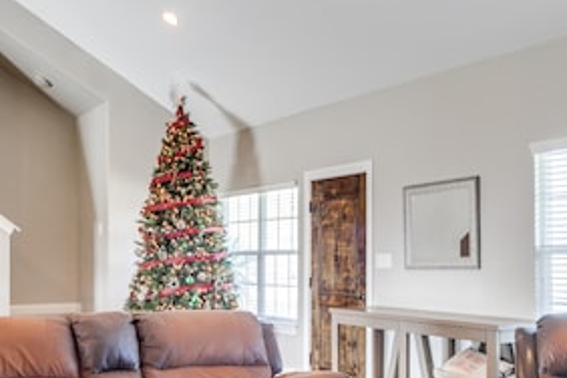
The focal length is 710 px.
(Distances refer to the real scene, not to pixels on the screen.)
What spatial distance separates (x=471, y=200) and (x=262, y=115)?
9.18 feet

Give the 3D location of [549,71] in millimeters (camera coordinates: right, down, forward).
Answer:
(1787, -776, 4934)

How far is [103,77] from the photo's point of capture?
316 inches

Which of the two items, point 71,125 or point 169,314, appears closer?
point 169,314

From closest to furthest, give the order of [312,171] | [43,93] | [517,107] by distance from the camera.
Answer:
[517,107]
[312,171]
[43,93]

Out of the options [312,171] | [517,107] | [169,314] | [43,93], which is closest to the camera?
[169,314]

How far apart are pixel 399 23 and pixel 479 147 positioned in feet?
3.57

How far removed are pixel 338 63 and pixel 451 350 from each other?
2519 millimetres

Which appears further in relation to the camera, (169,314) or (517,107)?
(517,107)

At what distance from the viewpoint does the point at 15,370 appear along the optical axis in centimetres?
352

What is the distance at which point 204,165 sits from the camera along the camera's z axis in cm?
745

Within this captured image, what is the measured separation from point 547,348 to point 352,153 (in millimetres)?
2962

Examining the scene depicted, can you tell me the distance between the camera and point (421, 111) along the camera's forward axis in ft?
19.2

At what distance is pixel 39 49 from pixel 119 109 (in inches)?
41.6

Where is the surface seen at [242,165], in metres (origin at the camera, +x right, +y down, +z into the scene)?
(-0.47, -0.24, 7.95)

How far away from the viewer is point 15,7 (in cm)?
761

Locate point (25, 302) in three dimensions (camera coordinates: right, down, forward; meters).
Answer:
(-3.25, 1.43, 8.67)

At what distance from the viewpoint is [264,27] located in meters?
5.97

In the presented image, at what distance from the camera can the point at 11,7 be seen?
24.9 ft

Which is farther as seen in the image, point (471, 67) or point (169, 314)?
point (471, 67)

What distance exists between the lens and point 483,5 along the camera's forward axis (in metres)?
4.81

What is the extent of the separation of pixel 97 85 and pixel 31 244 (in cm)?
232

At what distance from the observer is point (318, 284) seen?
6815 mm
